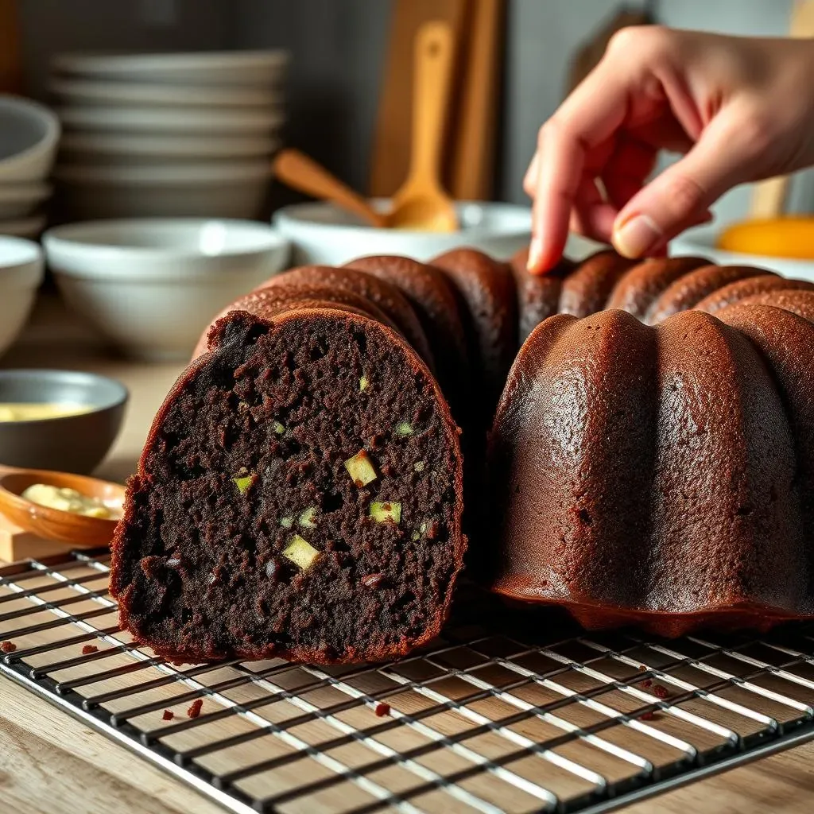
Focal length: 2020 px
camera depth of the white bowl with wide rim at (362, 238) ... 4 feet.
